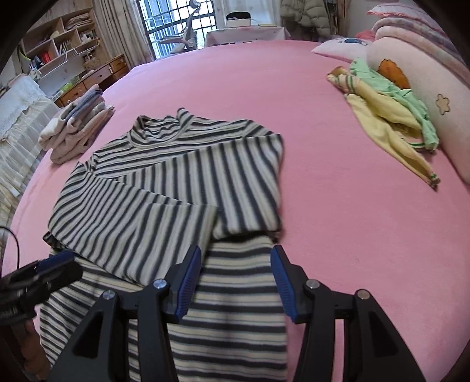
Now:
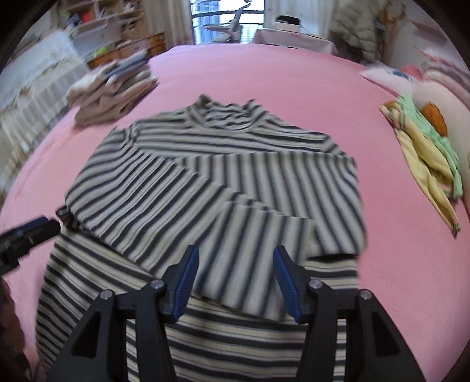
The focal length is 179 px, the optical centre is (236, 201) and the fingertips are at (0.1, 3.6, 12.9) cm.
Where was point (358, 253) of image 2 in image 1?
[268, 228]
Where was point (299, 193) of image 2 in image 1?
[211, 182]
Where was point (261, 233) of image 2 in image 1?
[171, 224]
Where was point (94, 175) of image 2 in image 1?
[65, 204]
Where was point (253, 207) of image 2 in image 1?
[168, 204]
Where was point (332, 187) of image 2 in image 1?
[246, 169]
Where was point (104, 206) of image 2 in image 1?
[74, 226]
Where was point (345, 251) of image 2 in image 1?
[251, 228]
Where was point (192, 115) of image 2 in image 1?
[132, 136]
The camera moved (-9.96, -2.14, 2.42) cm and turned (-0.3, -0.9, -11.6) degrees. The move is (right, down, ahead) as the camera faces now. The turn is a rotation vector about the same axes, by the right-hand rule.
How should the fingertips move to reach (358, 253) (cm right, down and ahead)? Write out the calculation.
Match in image 1: (268, 228)
Lens distortion: too large to triangulate
Depth by eye ≈ 15.0 cm
Right of the camera ≈ 12.8 cm
Down from the camera ≈ 5.4 cm
From the fingertips = (right, down, depth) - fingertips = (12.8, 5.4, 15.0) - (0.1, 3.6, 12.9) = (12.7, 1.8, 2.1) cm
Is that point where the fingertips would close? no
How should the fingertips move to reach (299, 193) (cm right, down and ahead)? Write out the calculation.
Match in image 1: (211, 182)
Lens distortion: small
With the camera's turn undone = (211, 182) rotated by (0.3, 0.9, 11.6) degrees = (218, 177)
Disparity in x = 218 - 299 = -81 px
Pixels from centre = 218 - 236 = -18 px
Depth = (focal length * move right - pixels from centre * move ahead) / disparity = (179 * (-9.96) - (-18) * 2.42) / (-81) = (-1782.84 - (-43.56)) / (-81) = -1739.28 / (-81) = 21.5 cm
Right of the camera ≈ 8.0 cm
Down from the camera ≈ -1.1 cm
From the fingertips = (right, down, depth) - fingertips = (8.0, -1.1, 21.5) - (0.1, 3.6, 12.9) = (7.9, -4.7, 8.6) cm
Is that point where the fingertips would close? no
